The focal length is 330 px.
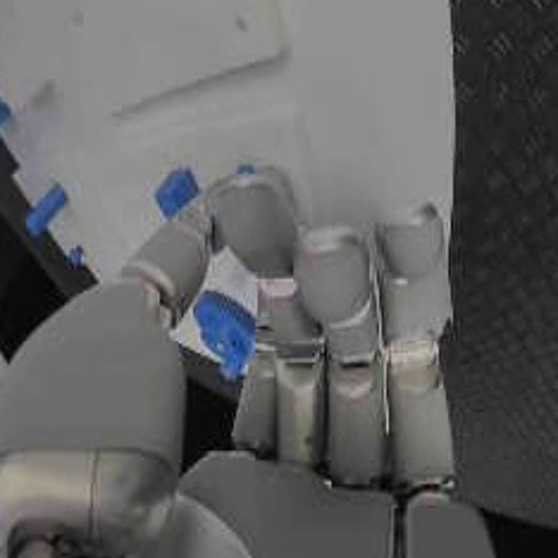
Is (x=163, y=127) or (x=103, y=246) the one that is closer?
(x=163, y=127)

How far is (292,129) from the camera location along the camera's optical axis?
0.108 meters

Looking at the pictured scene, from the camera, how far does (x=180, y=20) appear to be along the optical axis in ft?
0.307

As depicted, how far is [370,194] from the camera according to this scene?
0.393 feet

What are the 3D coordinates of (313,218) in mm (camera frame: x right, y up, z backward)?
(14, 20, -130)

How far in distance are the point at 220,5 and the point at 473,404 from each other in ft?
0.691

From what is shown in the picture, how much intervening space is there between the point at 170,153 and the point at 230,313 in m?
0.101

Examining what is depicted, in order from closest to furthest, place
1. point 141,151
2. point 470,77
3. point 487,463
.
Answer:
1. point 470,77
2. point 141,151
3. point 487,463

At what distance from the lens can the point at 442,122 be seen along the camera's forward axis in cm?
9.1

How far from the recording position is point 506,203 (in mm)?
101

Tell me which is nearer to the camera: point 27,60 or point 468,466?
point 27,60

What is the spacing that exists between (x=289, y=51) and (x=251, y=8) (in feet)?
0.058

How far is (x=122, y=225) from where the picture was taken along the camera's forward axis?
0.222m

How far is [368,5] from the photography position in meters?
0.078

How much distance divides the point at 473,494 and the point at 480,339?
0.655 feet

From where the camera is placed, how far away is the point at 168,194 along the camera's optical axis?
0.134 m

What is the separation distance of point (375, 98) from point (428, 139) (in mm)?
20

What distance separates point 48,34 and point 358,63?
16.0cm

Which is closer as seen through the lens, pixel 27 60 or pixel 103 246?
pixel 27 60

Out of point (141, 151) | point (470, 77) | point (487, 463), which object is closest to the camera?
point (470, 77)

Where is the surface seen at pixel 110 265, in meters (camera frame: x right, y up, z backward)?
(-0.159, 0.010, -0.280)

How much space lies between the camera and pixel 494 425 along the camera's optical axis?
18.0 cm

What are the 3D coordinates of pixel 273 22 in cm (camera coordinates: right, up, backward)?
(0.0, 6.2, -8.6)
